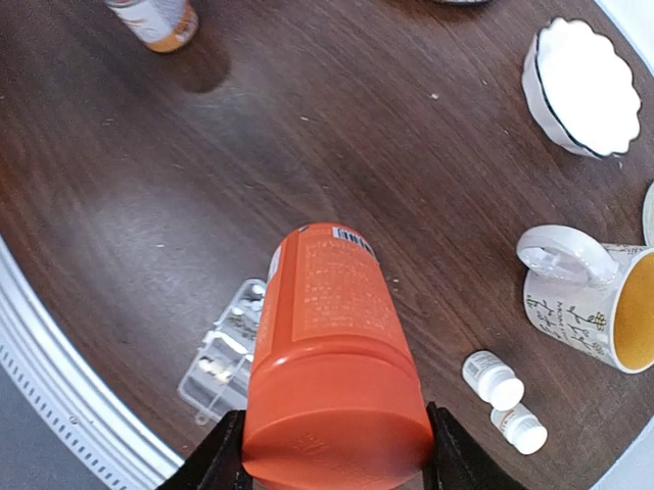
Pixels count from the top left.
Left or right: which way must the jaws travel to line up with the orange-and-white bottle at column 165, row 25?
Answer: left
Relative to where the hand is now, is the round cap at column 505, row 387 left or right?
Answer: right
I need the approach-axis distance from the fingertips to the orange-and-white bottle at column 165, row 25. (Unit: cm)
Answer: 21
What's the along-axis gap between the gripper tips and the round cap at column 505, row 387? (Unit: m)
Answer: 0.10
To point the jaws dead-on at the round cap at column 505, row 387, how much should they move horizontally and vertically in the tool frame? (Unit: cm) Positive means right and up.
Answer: 13, -10
